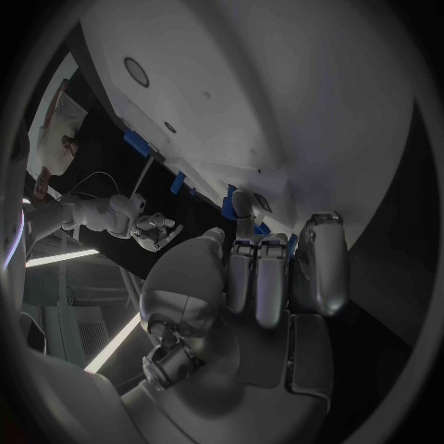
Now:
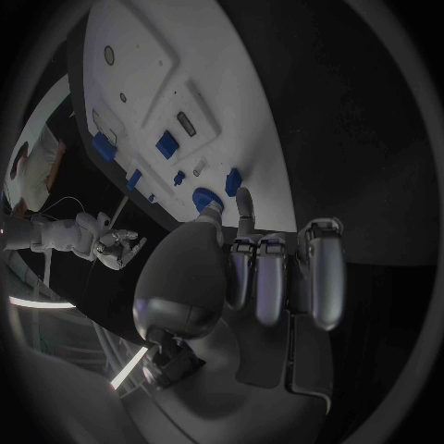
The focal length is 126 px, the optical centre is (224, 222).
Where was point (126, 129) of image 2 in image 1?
[169, 139]
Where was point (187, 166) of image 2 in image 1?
hidden
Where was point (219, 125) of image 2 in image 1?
[299, 219]
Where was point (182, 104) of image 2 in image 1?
[267, 196]
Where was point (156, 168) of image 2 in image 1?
[205, 178]
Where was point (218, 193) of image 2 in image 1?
[270, 228]
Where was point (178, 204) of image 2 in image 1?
[221, 201]
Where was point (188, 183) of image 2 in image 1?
hidden
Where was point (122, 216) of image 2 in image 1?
[151, 172]
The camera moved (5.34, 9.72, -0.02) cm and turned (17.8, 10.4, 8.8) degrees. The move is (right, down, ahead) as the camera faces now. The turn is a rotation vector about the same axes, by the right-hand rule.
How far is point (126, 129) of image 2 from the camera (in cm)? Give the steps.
In image 1: (169, 139)
Lens distortion: too large to triangulate
Estimated depth ≈ 15.3 cm
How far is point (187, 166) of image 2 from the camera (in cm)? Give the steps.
In image 1: hidden, so can't triangulate
Estimated depth ≈ 17.7 cm
